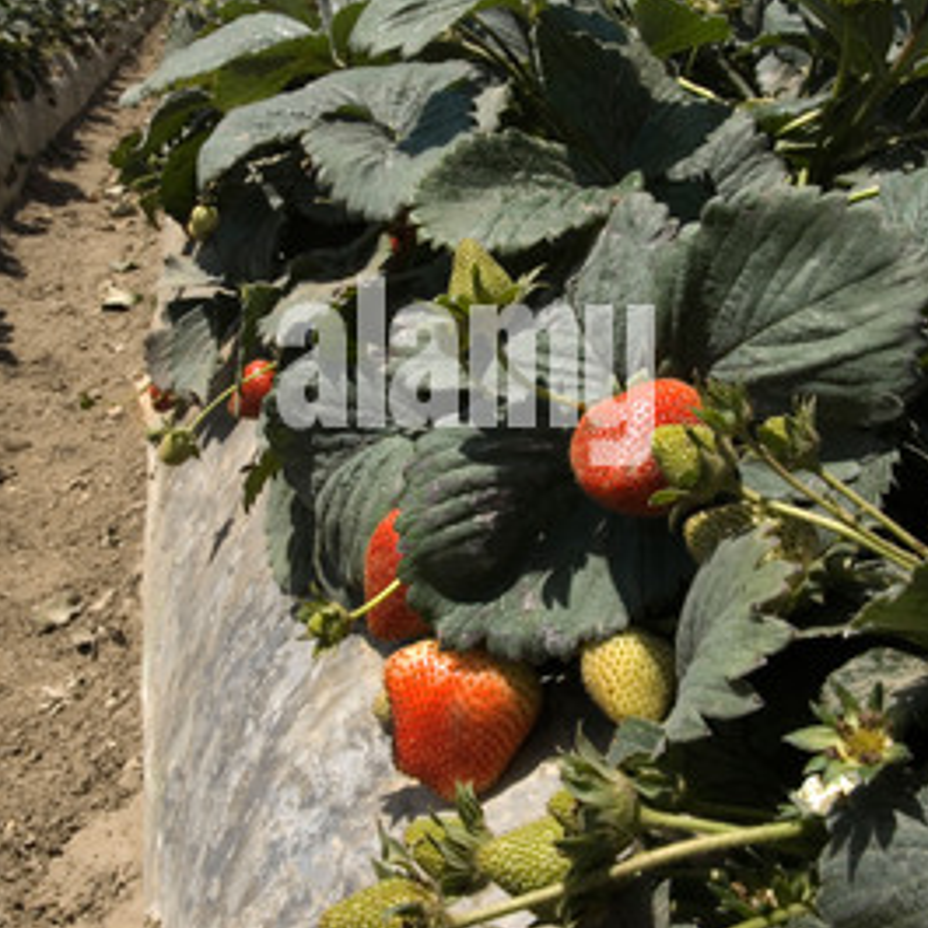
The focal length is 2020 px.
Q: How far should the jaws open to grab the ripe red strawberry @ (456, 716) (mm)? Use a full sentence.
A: The ripe red strawberry @ (456, 716) has a width of 39 mm.
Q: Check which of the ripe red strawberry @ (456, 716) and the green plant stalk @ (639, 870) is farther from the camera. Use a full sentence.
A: Seen from the camera, of the ripe red strawberry @ (456, 716) and the green plant stalk @ (639, 870) the further one is the ripe red strawberry.
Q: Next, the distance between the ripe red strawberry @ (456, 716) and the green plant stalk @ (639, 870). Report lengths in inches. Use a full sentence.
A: distance from the ripe red strawberry @ (456, 716) to the green plant stalk @ (639, 870) is roughly 4.5 in
